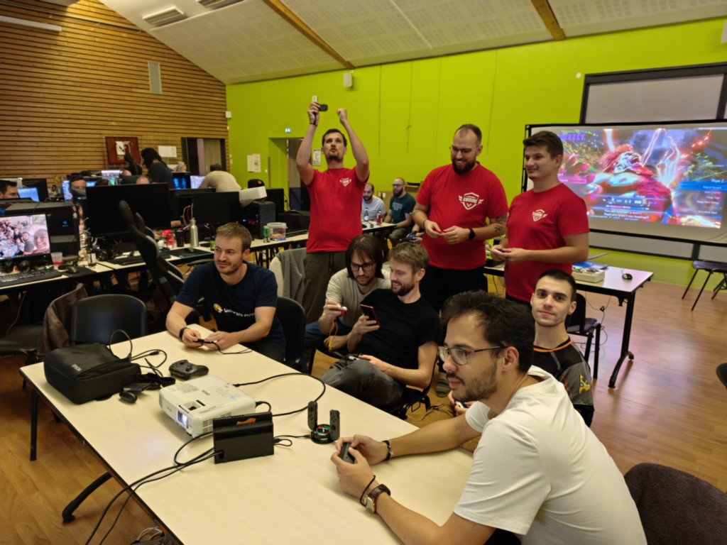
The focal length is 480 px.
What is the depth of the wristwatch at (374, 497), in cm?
124.3
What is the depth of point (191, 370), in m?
2.005
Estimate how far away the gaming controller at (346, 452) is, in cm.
140.1
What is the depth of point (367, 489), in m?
1.295
